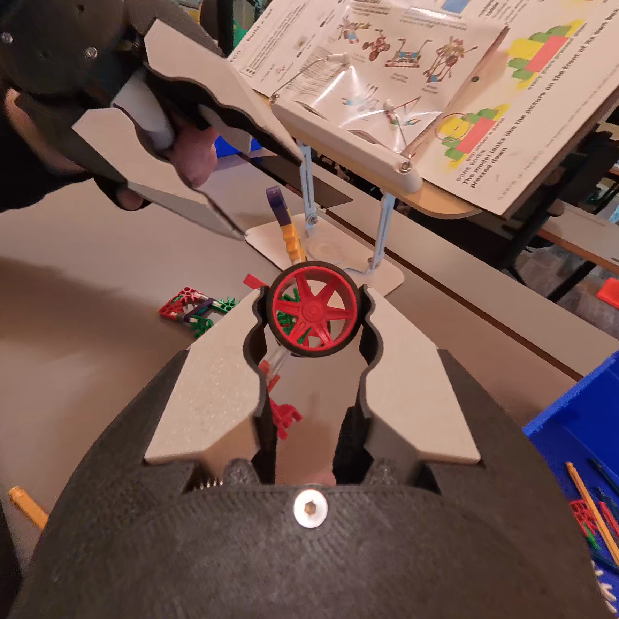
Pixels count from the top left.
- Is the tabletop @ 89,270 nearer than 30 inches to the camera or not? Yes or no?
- yes
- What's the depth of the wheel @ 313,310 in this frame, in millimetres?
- 126 millimetres
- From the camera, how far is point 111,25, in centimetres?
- 15 centimetres
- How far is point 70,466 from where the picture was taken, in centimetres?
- 20 centimetres
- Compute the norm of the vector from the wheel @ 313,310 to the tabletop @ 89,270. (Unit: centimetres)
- 33 centimetres
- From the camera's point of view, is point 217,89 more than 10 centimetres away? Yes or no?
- yes
